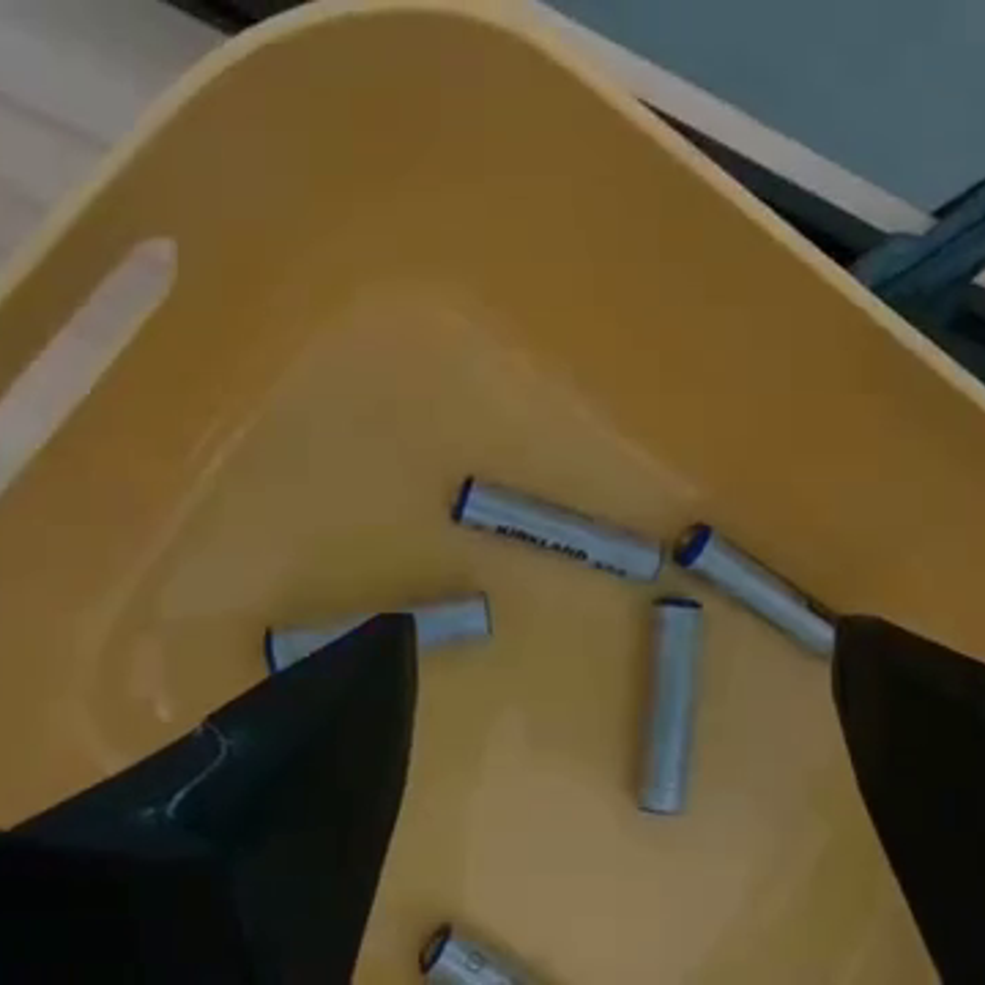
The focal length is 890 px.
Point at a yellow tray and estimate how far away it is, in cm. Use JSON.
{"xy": [488, 296], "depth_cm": 18.3}
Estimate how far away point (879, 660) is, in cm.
9.3
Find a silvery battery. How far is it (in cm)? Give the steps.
Position in the image: (493, 507)
Edge pixels: (456, 497), (659, 564)
Apparent size = √((659 − 456)² + (564 − 497)²) = 214 px
True size ≈ 4.5 cm
Depth = focal length × true size ÷ apparent size = 890 × 4.5 ÷ 214 = 18.7 cm
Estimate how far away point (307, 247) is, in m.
0.163
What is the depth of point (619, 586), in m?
0.190
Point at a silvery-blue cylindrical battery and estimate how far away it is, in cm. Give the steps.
Position in the image: (671, 720)
Edge pixels: (662, 814), (681, 599)
Apparent size = √((681 − 662)² + (814 − 599)²) = 216 px
True size ≈ 4.5 cm
Depth = focal length × true size ÷ apparent size = 890 × 4.5 ÷ 216 = 18.5 cm
